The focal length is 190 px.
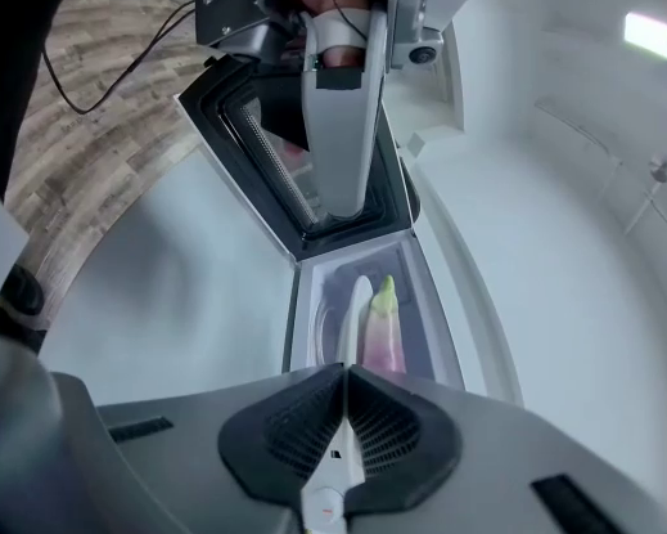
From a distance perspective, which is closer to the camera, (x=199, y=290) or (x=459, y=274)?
(x=199, y=290)

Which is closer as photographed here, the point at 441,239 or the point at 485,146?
the point at 441,239

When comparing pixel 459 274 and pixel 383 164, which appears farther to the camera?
pixel 459 274

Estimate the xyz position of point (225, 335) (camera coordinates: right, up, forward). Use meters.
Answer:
(-0.136, -0.084, 0.222)

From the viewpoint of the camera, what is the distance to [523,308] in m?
0.864

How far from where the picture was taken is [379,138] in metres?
0.224

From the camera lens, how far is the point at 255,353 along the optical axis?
25.6 centimetres

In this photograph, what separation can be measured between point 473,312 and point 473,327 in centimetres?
10.9

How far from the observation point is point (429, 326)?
0.746ft

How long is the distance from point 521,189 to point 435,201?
0.845 meters

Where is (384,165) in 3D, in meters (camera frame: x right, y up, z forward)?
(0.070, 0.144, 0.251)

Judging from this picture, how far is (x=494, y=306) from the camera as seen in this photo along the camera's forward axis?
38.00 inches

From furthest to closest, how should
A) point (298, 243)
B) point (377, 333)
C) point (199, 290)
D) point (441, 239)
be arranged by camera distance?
point (441, 239)
point (298, 243)
point (199, 290)
point (377, 333)

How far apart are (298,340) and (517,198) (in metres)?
2.029

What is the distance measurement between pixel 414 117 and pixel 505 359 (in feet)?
11.019

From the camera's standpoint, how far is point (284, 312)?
1.142ft

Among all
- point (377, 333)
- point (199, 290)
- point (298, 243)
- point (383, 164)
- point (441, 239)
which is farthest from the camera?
point (441, 239)

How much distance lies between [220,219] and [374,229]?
0.247 metres

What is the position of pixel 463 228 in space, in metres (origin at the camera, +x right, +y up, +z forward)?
(1.031, 0.318, 1.348)

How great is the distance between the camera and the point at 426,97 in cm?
232.6

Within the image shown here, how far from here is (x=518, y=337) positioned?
0.803 m

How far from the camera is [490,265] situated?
110.3 cm

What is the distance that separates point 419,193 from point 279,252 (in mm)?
2015
